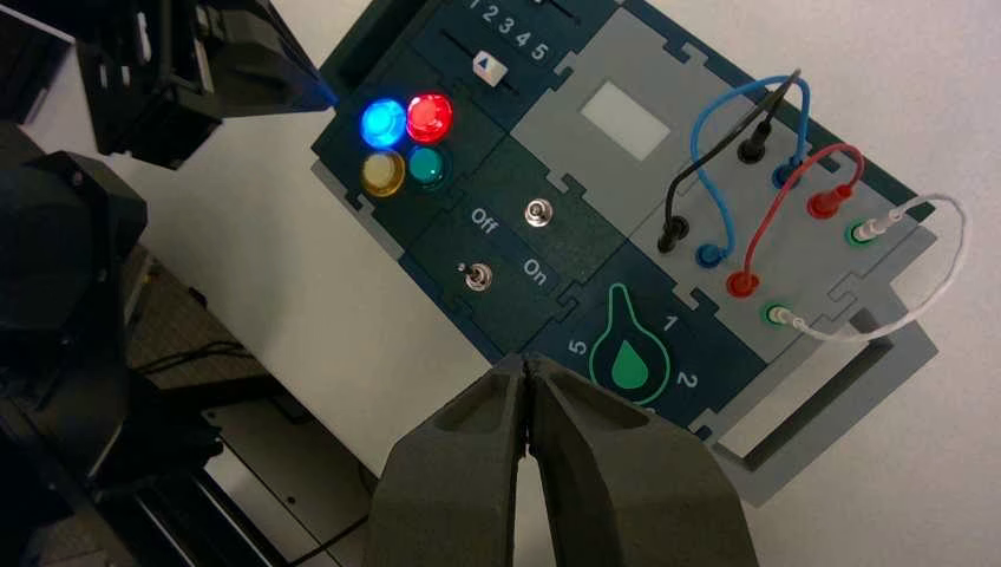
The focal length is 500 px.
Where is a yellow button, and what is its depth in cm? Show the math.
Pixel: (384, 168)
Endpoints: (383, 152), (383, 197)
Span in the image = 197 - 152 = 45 px
Real span ≈ 2.9 cm
Distance = focal length × real span / span in the image = 500 × 2.9 / 45 = 32.2 cm
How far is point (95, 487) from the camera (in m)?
0.379
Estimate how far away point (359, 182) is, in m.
0.343
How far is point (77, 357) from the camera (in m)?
0.398
